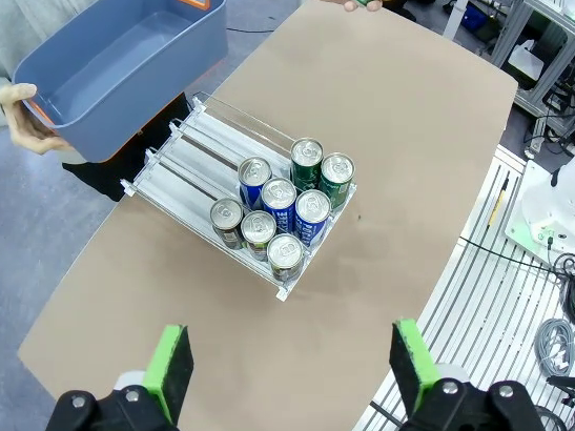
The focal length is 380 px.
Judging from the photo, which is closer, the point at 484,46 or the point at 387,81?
the point at 387,81

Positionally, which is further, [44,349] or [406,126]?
[406,126]

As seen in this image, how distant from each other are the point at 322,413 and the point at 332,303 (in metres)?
0.192

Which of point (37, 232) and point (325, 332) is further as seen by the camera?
point (37, 232)

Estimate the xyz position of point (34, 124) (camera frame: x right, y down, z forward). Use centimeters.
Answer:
(-37.3, -13.3, 45.9)

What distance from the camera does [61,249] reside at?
5.192 feet

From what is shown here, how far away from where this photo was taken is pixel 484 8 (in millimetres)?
2169

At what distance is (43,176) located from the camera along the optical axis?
67.83 inches

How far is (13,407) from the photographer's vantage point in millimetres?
1286

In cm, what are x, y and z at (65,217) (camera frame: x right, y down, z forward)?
(-108.8, 1.0, 164.1)

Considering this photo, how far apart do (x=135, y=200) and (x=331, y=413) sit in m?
0.535

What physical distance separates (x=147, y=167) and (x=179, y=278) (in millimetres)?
232

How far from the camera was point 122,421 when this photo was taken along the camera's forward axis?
88mm

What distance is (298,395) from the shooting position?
583mm

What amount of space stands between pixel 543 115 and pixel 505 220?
1328 millimetres

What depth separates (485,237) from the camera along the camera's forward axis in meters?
0.815

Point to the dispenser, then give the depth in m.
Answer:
(186, 162), 0.725 m

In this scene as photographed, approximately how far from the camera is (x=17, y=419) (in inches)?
49.87
